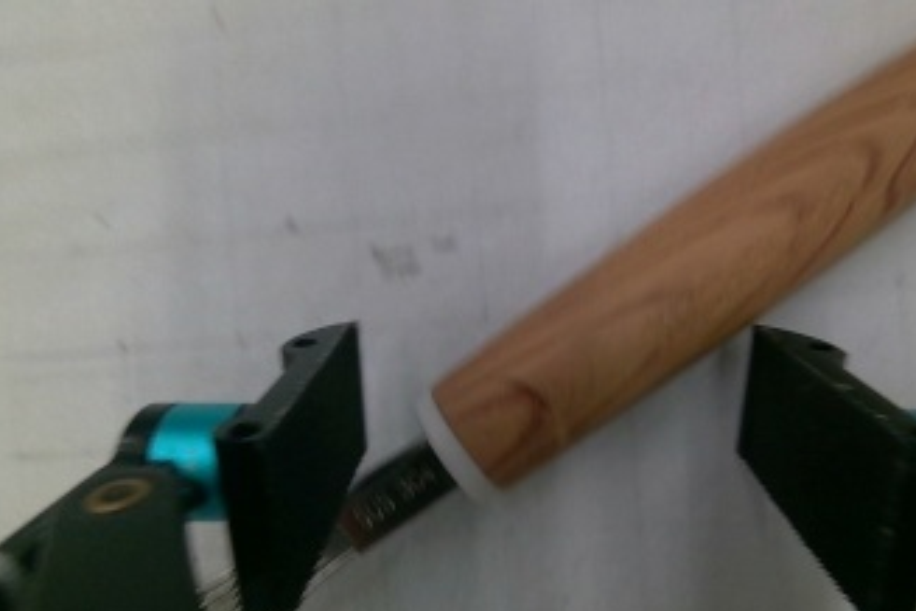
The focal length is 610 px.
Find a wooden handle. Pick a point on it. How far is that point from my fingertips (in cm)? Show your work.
Where the fingertips would meet: pixel (551, 371), depth ≈ 11.2 cm
Wooden handle: pixel (802, 200), depth ≈ 8.6 cm
Ahead = object depth - fingertip depth = 8.6 - 11.2 = -2.6 cm
Right of the fingertips ≈ 3.4 cm
Down from the fingertips ≈ -2.6 cm
Total distance = √(ahead² + right² + down²) = √((-2.6)² + 3.4² + (-2.6)²) = 5.0 cm
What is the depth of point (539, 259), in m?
0.106
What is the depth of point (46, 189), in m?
0.113
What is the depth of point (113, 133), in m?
0.112
